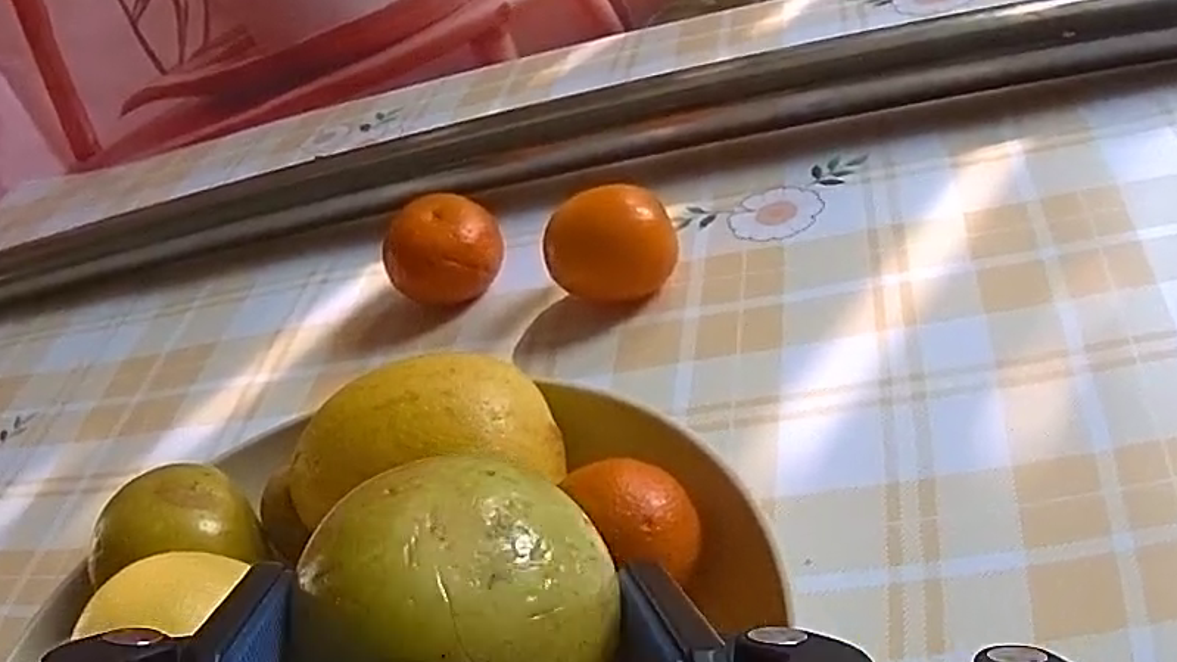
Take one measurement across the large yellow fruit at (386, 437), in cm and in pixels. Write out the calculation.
Real size ~ 6.1 cm
Endpoints: (293, 456), (546, 406)
Size in pixels = sqrt((546 - 293)**2 + (456 - 406)**2) = 258 px
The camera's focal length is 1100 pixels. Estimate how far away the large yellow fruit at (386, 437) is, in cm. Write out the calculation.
Distance = focal length * real size / size in pixels = 1100 * 6.1 / 258 = 26.0 cm
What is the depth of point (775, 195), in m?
0.348
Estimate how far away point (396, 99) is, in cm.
55.6
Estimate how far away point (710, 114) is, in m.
0.370
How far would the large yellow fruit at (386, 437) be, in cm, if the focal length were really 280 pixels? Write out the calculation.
Distance = focal length * real size / size in pixels = 280 * 6.1 / 258 = 6.6 cm
